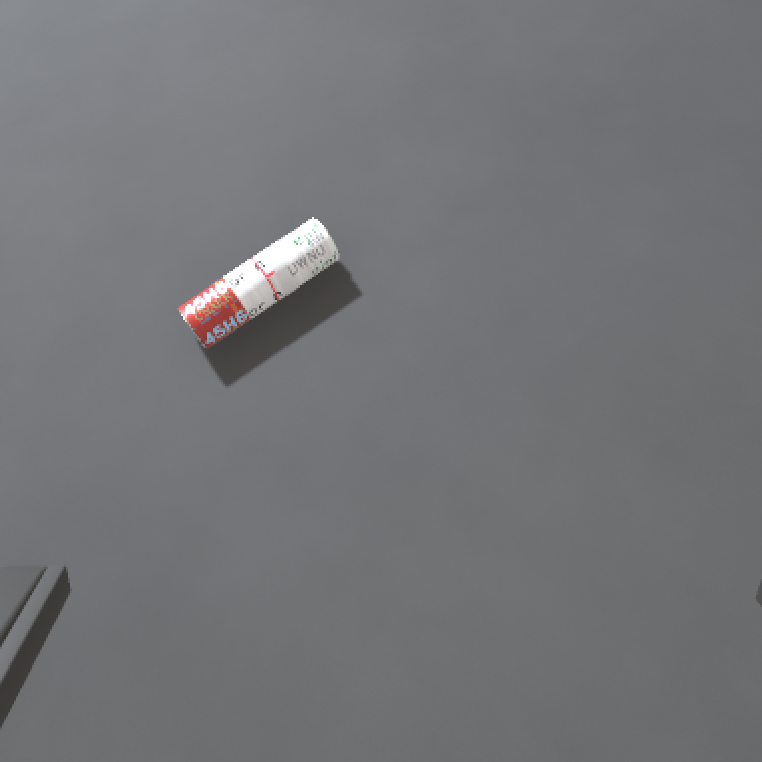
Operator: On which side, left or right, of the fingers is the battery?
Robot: Left
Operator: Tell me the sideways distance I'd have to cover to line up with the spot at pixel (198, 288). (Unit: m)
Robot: 0.074m to the left
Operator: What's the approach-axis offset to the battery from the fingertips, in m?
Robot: 0.218m
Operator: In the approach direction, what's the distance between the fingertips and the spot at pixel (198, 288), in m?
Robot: 0.244m
